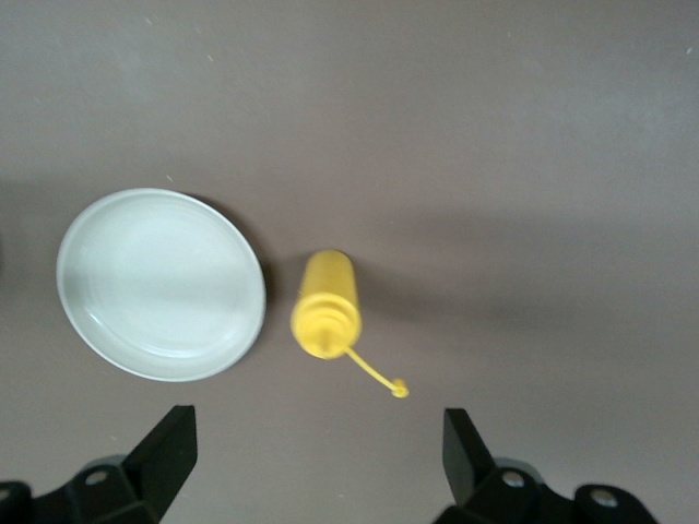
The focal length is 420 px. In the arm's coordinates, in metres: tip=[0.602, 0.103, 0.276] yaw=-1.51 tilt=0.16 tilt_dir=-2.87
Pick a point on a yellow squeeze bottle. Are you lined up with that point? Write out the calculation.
Yellow squeeze bottle: at (324, 302)
Going straight down, the gripper lands at: (328, 291)
Offset right in the picture ≈ -0.002 m
Offset up in the picture ≈ -0.004 m
Picture right, in the arm's axes = (cos(yaw), sin(yaw)) = (cos(-1.51), sin(-1.51)) = (0.061, -0.998)
Picture up, in the arm's axes = (-sin(yaw), cos(yaw)) = (0.998, 0.061)
Move = offset right × picture right + offset up × picture up = -0.002 × (0.061, -0.998) + (-0.004) × (0.998, 0.061) = (-0.004, 0.002) m
New position = tip + move = (0.602, 0.103) + (-0.004, 0.002) = (0.598, 0.105) m
Distance to move = √((-0.004)² + 0.002²) = 0.004 m
Lined up (within 0.02 m)? 0.004 < 0.02, so yes
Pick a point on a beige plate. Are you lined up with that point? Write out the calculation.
Beige plate: at (161, 282)
Going straight down, the gripper lands at: (328, 291)
Offset right in the picture ≈ -0.171 m
Offset up in the picture ≈ -0.029 m (measured in the arm's xy plane; from this camera angle, the point appears above the landing spot)
Picture right, in the arm's axes = (cos(yaw), sin(yaw)) = (cos(-1.51), sin(-1.51)) = (0.061, -0.998)
Picture up, in the arm's axes = (-sin(yaw), cos(yaw)) = (0.998, 0.061)
Move = offset right × picture right + offset up × picture up = -0.171 × (0.061, -0.998) + (-0.029) × (0.998, 0.061) = (-0.039, 0.169) m
New position = tip + move = (0.602, 0.103) + (-0.039, 0.169) = (0.563, 0.272) m
Distance to move = √((-0.039)² + 0.169²) = 0.173 m
Lined up (within 0.02 m)? 0.173 ≥ 0.02, so no
